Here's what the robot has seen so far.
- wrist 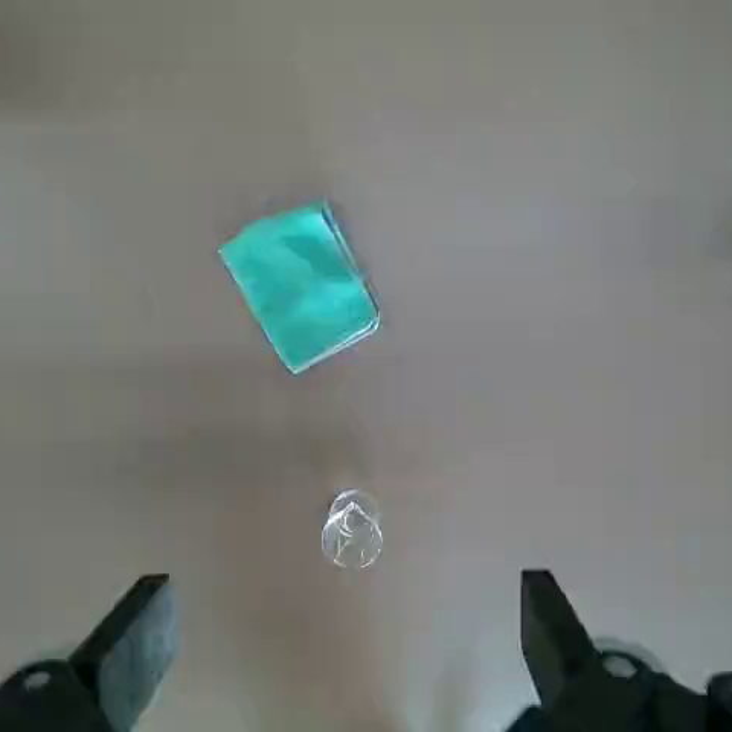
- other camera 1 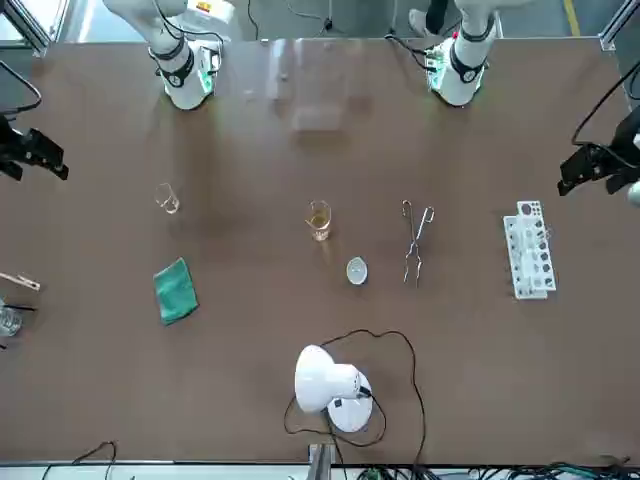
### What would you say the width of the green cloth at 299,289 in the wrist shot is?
~11.5 cm

